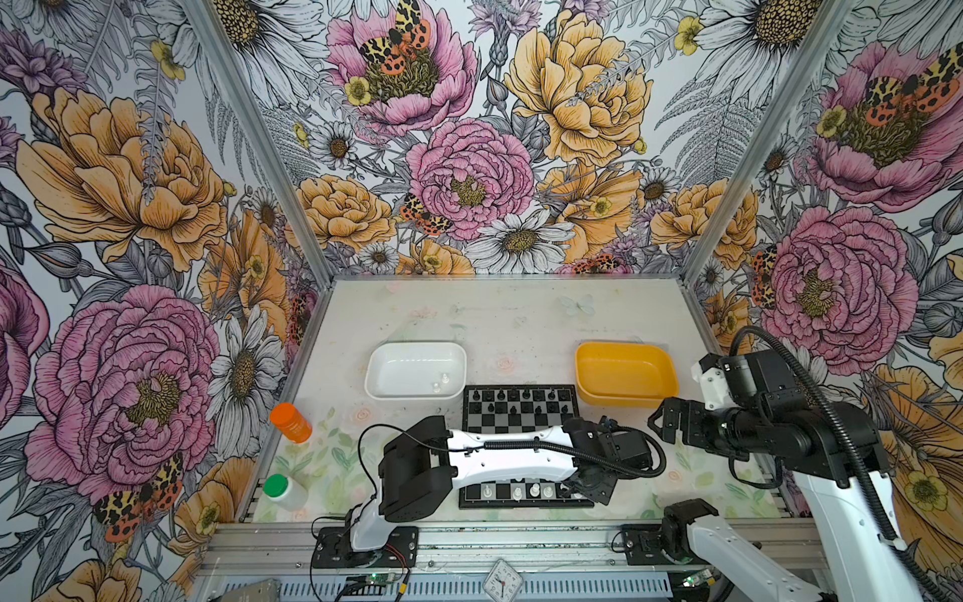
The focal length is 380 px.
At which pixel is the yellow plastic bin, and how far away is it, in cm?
(642, 374), 99.6 cm
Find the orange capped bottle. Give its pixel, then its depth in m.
(286, 417), 0.818 m
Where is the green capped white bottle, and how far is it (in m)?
(285, 492), 0.738 m
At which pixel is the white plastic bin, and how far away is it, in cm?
(396, 370), 102.1 cm
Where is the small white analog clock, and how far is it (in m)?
(502, 582), 0.697 m
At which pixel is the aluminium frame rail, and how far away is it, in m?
(349, 546), 0.618 m
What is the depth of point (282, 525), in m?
0.789
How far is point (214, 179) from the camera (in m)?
0.785
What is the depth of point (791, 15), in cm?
76.2
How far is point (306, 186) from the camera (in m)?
1.038
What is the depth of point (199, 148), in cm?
74.5
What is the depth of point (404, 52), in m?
0.813
